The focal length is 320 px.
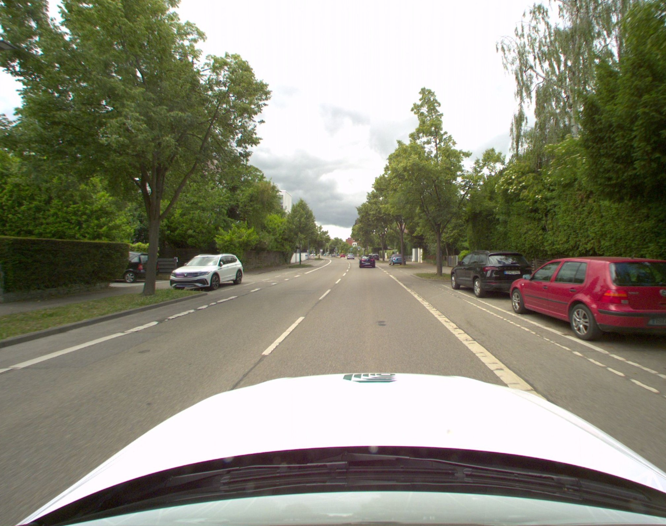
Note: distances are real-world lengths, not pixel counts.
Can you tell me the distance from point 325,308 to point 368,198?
29.1m

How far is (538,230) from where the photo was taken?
12.9 metres

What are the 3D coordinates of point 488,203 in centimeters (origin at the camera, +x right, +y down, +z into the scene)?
(918, -341, 1767)

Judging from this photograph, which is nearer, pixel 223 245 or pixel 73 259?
pixel 73 259

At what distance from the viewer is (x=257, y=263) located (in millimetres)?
32932

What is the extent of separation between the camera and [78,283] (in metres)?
13.0

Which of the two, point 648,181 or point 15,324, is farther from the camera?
point 15,324

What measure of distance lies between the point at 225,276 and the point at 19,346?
33.1ft

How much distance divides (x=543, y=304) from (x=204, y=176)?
11842mm

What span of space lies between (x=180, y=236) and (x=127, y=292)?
14110 mm

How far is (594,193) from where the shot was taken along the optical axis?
7.13 metres

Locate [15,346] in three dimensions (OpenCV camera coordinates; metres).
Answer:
(-5.56, 1.45, 6.34)

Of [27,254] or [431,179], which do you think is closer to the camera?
[27,254]

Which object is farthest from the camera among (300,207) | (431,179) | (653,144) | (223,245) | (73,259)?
(300,207)

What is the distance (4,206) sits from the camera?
20484 millimetres

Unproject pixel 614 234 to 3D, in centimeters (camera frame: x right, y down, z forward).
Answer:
(845, -85, 870)

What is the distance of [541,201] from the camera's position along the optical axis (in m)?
12.5

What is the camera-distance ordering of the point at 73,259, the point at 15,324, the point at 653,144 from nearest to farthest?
the point at 653,144 < the point at 15,324 < the point at 73,259

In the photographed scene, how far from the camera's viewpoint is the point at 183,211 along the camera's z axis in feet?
92.7

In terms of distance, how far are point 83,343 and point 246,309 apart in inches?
145

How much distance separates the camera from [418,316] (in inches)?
305

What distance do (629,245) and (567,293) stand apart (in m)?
5.12

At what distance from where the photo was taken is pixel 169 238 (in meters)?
26.5
